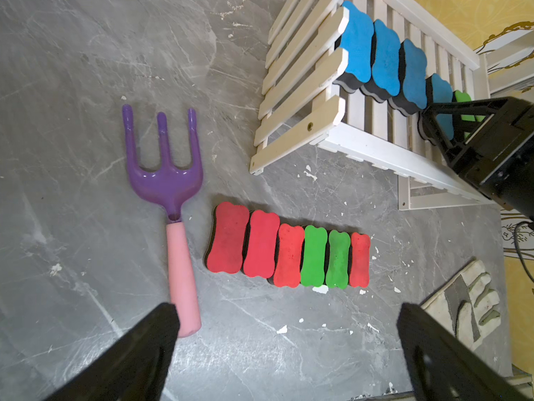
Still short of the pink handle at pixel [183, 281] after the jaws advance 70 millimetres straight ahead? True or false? True.
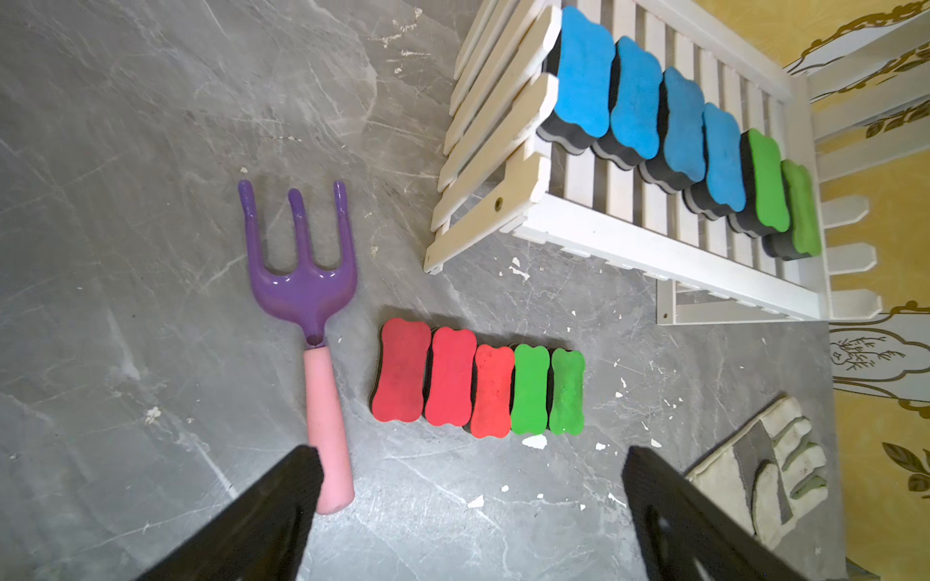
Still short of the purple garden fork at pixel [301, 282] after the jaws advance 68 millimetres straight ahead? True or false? True.
